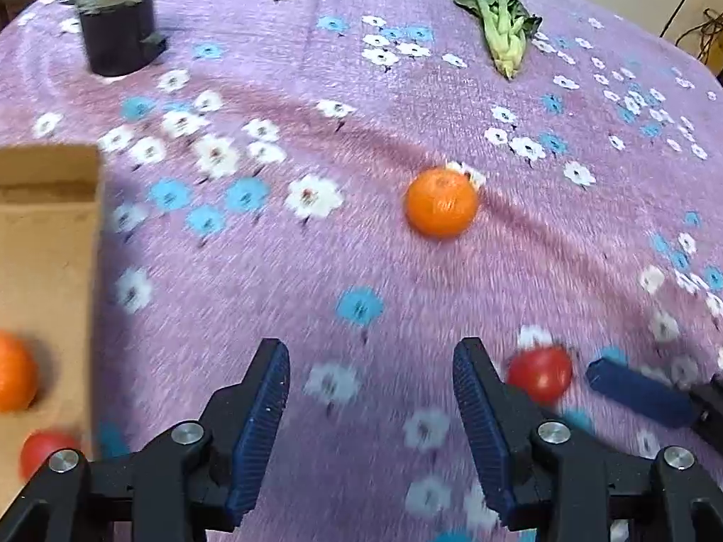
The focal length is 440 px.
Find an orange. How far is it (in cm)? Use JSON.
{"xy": [440, 204], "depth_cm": 21.0}
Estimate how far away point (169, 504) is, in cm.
5.7
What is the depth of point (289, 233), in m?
0.212
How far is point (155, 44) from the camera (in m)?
0.248
